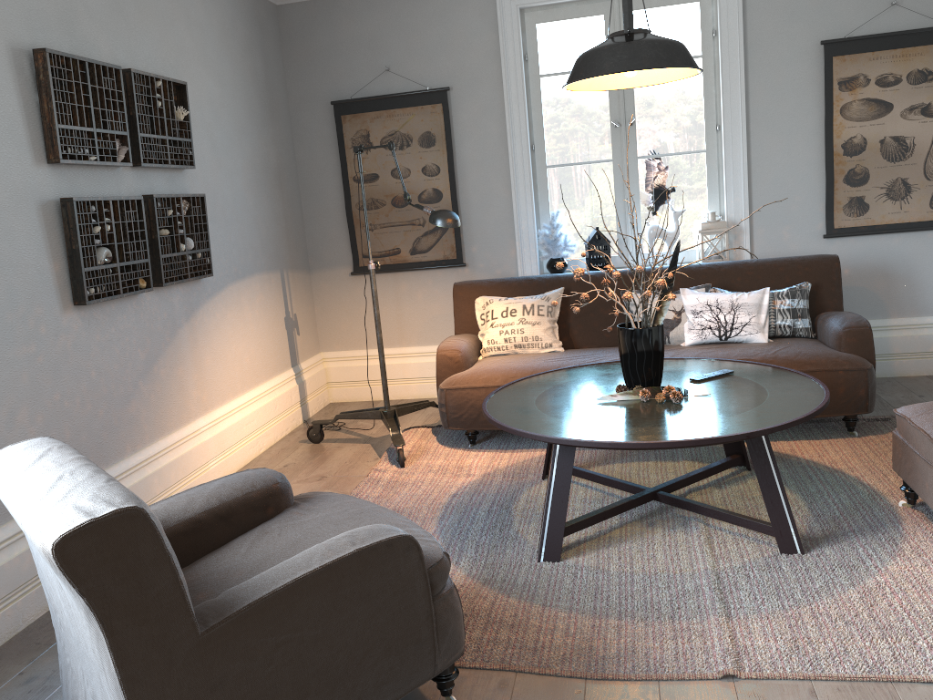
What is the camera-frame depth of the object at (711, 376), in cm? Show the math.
Edge pixels: (690, 381), (733, 370)
Actual span across the line of sight ~ 18.2 cm
Span in the image = sqrt((733 - 690)**2 + (381 - 370)**2) = 44 px
Focal length ~ 810 px
Distance from the camera = focal length * actual span / span in the image = 810 * 18.2 / 44 = 335.0 cm
